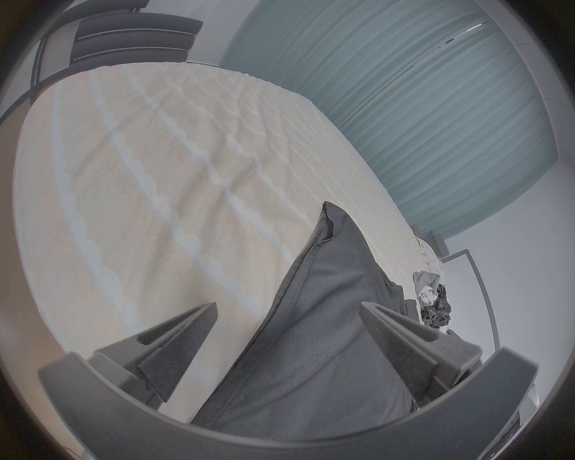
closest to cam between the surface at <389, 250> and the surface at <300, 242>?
surface at <300, 242>
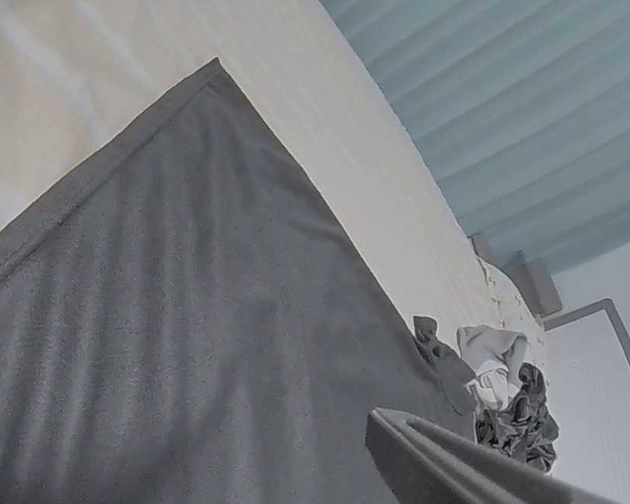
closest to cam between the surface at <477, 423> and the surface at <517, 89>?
surface at <477, 423>
